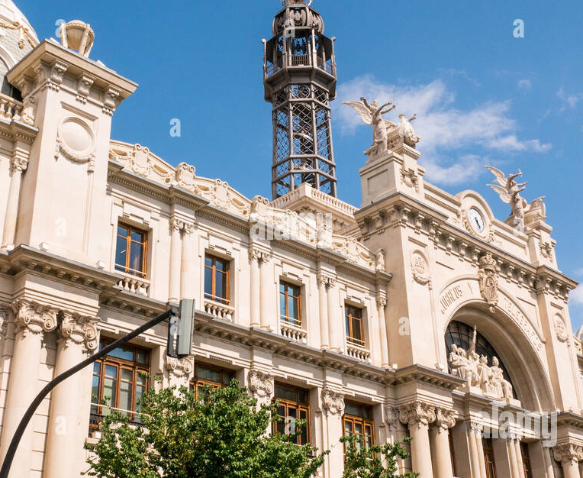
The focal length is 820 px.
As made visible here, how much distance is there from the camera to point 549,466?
40.3m

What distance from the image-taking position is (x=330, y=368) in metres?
31.8

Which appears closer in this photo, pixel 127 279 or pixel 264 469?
pixel 264 469

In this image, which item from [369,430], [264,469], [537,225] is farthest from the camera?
[537,225]

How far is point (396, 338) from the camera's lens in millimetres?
35079

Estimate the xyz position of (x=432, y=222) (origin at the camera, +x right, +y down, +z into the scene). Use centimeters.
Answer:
(658, -76, 3836)

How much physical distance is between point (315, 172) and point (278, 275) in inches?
1474

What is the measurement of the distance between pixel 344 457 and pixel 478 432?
9884 mm

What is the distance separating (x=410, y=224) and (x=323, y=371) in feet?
30.1

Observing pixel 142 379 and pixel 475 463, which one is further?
pixel 475 463

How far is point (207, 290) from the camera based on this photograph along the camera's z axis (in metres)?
29.8

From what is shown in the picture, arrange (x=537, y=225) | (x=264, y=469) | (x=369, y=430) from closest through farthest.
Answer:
(x=264, y=469) → (x=369, y=430) → (x=537, y=225)

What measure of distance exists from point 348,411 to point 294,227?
309 inches

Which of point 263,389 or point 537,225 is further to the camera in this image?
point 537,225

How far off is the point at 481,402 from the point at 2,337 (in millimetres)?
22019

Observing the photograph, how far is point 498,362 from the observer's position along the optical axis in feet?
136

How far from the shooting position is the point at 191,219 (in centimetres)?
2972

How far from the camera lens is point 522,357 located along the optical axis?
4225 cm

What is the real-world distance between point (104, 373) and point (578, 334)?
4753 centimetres

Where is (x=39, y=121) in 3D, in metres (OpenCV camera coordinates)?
(-7.97, -3.70, 26.07)

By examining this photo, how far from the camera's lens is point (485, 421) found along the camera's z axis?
1450 inches

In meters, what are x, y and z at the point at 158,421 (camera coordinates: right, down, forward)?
(-3.20, 4.39, 19.59)

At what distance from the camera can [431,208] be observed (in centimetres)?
3819
